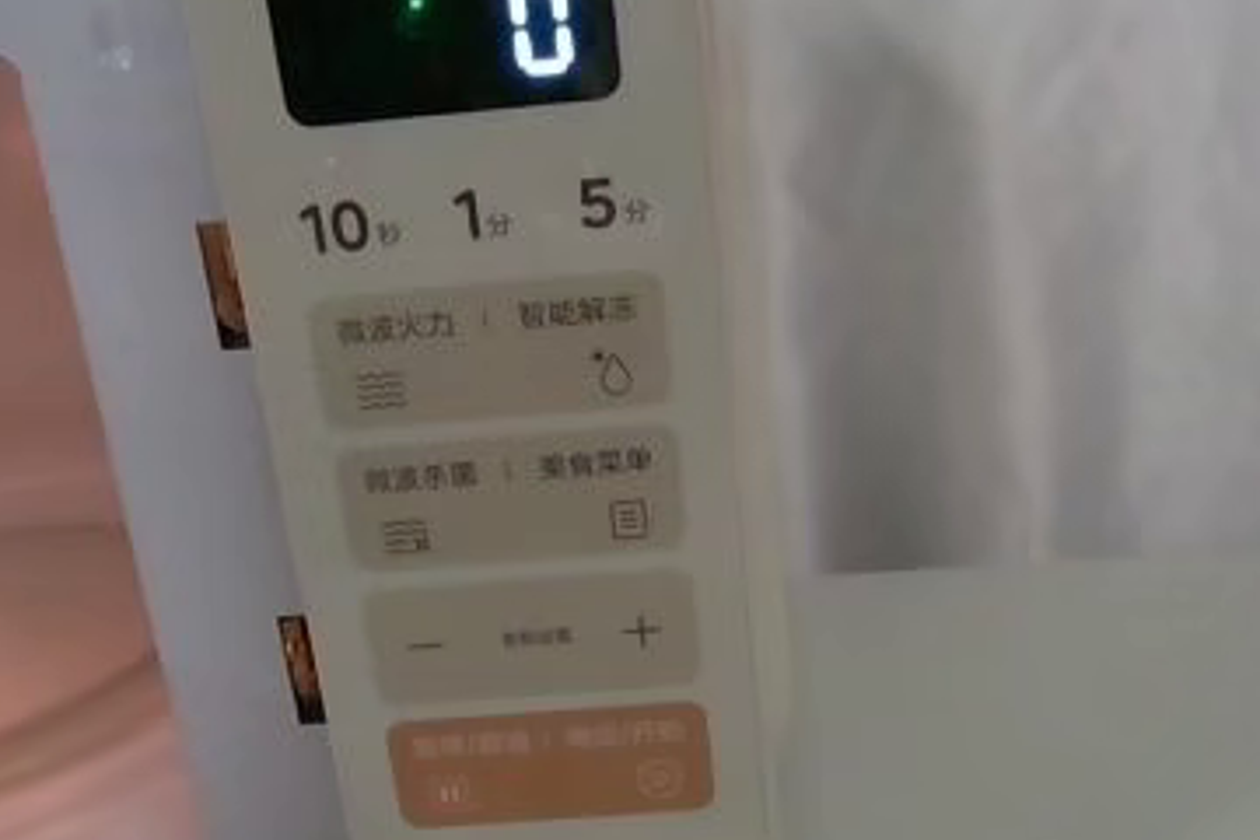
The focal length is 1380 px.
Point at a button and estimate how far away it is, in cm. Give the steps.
Pixel: (526, 348)
Opposite edges: (318, 364), (663, 337)
Apparent span = √((663 − 318)² + (364 − 337)²) = 346 px
Physical span ≈ 5.7 cm
Depth = focal length × physical span ÷ apparent span = 1380 × 5.7 ÷ 346 = 22.7 cm
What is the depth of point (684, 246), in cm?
22.1
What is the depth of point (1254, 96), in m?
0.537
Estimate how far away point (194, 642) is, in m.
0.246
